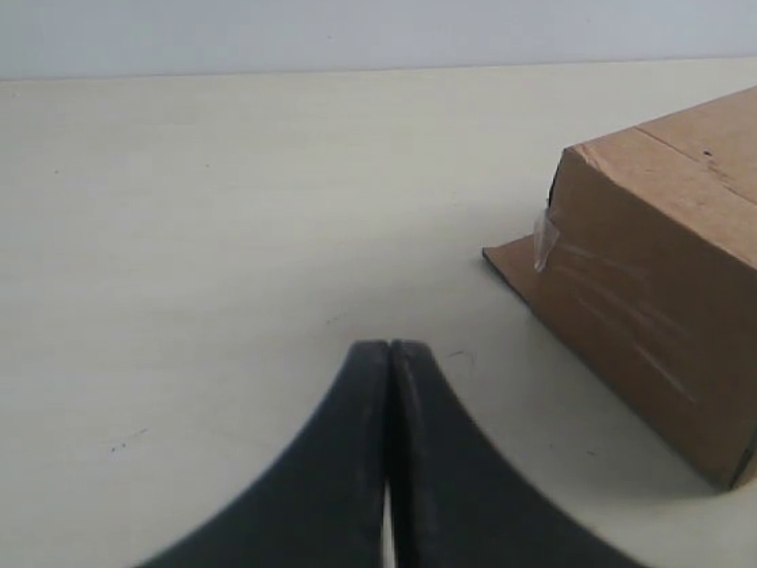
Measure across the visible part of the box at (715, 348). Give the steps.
Actual size ~ 16.1 cm
Endpoints: (642, 124), (756, 474)
Size in pixels = sqrt((756 - 642)**2 + (474 - 124)**2) = 368 px
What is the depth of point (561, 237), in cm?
32.6
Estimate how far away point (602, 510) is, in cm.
27.5
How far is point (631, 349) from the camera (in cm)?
30.6
